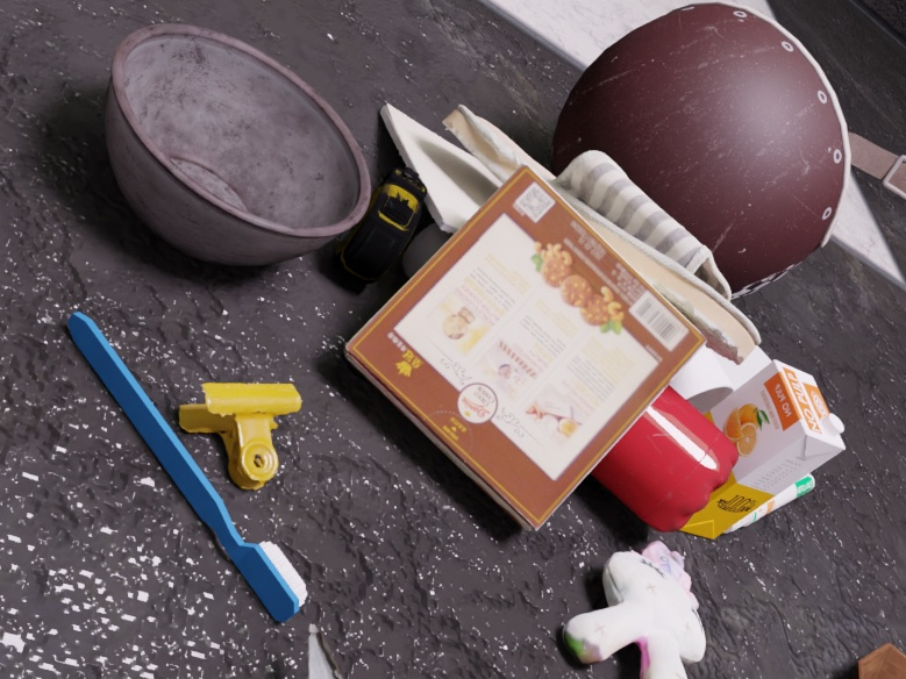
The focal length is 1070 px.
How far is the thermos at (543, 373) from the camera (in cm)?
65.9
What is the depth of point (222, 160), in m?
0.533
